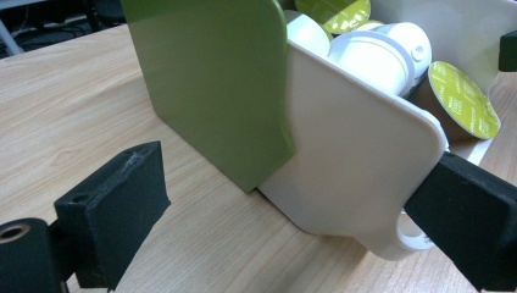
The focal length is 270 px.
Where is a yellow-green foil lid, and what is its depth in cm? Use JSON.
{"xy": [463, 100], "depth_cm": 15.5}
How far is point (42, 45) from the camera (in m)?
1.507
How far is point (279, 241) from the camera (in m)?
0.163
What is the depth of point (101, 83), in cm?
26.5
